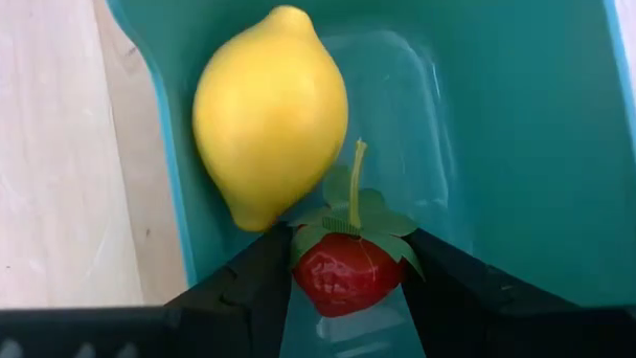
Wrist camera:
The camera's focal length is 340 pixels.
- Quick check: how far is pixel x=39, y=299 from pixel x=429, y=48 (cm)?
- That's roughly 15.9 cm.
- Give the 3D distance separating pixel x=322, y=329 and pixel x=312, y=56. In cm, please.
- About 8.8 cm apart.
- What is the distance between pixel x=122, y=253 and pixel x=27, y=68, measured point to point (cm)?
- About 7.0 cm apart.
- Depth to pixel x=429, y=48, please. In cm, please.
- The depth is 12.4 cm.
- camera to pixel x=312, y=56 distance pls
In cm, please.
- It's roughly 9.2 cm from the lens.
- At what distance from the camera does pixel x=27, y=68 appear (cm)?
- That's 11.2 cm.
